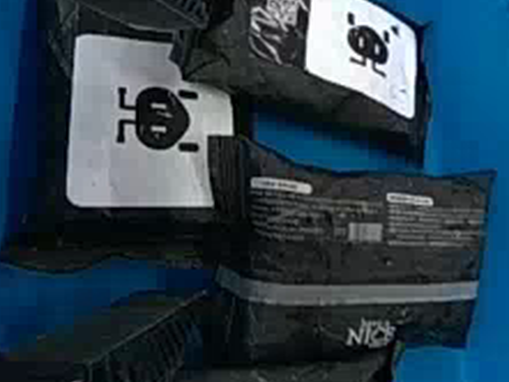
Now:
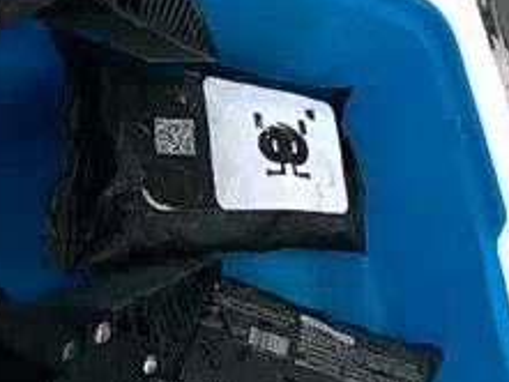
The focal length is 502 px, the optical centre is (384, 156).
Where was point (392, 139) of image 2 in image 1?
[453, 31]
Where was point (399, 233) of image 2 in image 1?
[458, 119]
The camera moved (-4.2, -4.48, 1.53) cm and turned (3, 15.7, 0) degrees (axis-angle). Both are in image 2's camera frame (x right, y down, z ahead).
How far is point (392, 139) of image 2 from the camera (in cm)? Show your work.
Match in image 1: (453, 31)
Lens distortion: small
Without the rotation = (453, 31) rotated by (-3, -15.7, 0) degrees = (315, 59)
Parallax in y = 59 - 139 = -80 px
Pixels from centre = 59 - 156 = -97 px
Depth = (focal length · move down - pixels from centre · move ahead) / parallax = (502 · (-4.48) - (-97) · 1.53) / (-80) = (-2248.96 - (-148.41)) / (-80) = -2100.55 / (-80) = 26.3 cm
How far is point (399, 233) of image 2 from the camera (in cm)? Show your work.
Match in image 1: (458, 119)
Lens distortion: small
Without the rotation = (458, 119) rotated by (-3, -15.7, 0) degrees = (320, 146)
Parallax in y = 146 - 233 = -87 px
Pixels from centre = 146 - 156 = -10 px
Depth = (focal length · move down - pixels from centre · move ahead) / parallax = (502 · (-4.48) - (-10) · 1.53) / (-87) = (-2248.96 - (-15.3)) / (-87) = -2233.66 / (-87) = 25.7 cm
